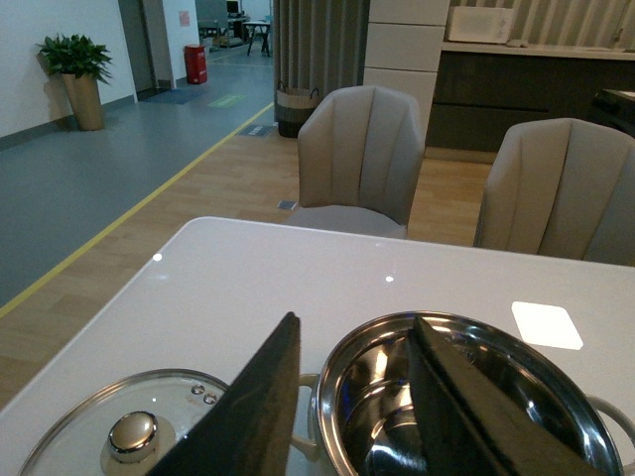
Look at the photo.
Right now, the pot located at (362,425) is three hundred thirty-six millimetres from the gripper tips.
